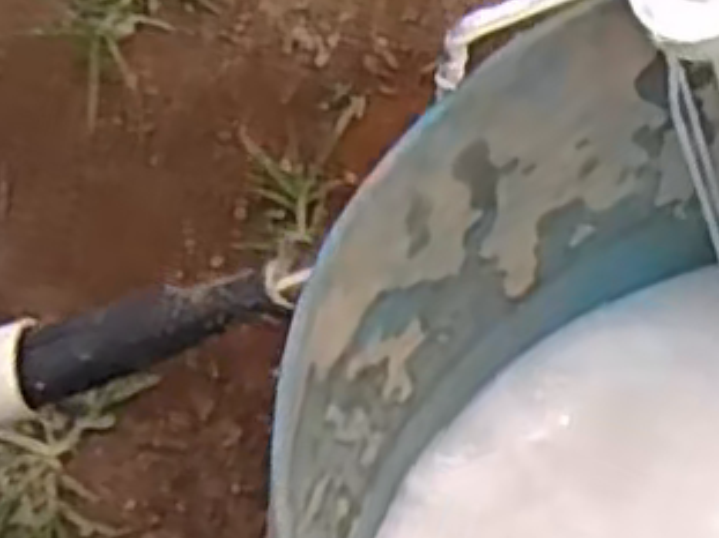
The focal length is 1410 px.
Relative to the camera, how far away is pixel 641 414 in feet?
1.89

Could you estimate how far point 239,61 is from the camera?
2.995ft

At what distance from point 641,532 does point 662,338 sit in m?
0.08

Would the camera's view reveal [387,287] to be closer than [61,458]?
Yes

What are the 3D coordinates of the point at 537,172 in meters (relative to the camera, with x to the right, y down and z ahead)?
(0.059, -0.032, 0.464)

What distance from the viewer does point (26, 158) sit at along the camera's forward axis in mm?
907

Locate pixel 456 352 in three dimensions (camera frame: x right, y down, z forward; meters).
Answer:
(0.037, 0.031, 0.529)

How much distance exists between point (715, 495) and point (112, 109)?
19.50 inches

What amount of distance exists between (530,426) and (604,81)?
19.0cm

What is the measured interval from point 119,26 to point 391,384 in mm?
512

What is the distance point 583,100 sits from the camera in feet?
1.45

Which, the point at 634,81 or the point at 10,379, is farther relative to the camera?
the point at 10,379

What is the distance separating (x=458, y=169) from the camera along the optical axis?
16.77 inches

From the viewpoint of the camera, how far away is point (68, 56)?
0.91 meters

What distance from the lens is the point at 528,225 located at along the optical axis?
19.34 inches

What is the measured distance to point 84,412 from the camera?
0.84 m

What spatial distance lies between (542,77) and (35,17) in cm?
61.5

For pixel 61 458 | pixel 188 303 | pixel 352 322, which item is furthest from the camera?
pixel 61 458

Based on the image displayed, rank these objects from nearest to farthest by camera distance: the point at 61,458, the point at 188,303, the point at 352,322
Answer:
the point at 352,322, the point at 188,303, the point at 61,458

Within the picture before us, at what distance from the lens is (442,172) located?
42.0cm

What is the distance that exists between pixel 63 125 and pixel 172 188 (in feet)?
0.27

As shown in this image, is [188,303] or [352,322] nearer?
[352,322]

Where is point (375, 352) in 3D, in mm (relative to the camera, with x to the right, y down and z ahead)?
(5, 27, 459)
